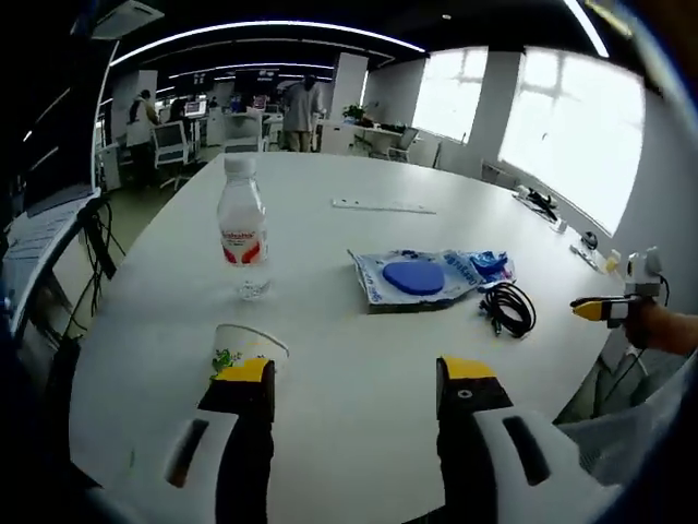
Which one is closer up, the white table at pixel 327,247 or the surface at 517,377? surface at 517,377
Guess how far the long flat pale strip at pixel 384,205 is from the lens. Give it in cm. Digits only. 58.7
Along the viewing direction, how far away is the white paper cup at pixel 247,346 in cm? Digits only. 16.1
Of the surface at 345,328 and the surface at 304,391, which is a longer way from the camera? surface at 345,328
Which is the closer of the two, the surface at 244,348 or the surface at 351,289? surface at 244,348
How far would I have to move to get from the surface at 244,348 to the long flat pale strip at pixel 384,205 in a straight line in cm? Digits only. 50.5
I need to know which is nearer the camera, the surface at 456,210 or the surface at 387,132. surface at 456,210
